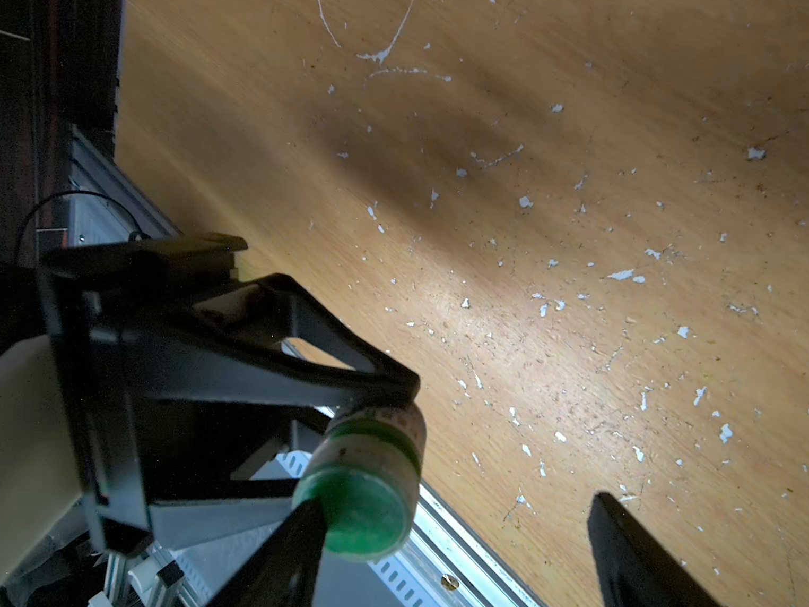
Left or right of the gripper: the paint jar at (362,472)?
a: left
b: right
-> a
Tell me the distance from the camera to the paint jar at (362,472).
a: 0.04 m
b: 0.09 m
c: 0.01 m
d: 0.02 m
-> b
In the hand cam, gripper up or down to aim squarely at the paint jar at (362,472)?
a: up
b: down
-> a
